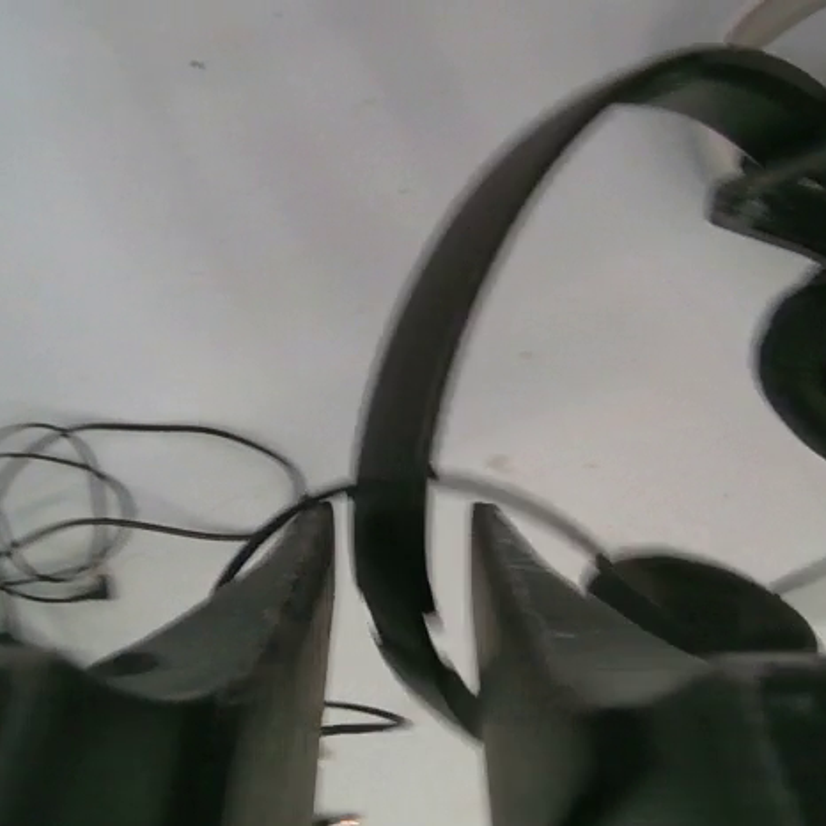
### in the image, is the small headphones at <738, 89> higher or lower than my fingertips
higher

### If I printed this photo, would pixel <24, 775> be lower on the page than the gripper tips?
yes

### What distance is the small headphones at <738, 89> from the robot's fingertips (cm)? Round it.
approximately 12 centimetres

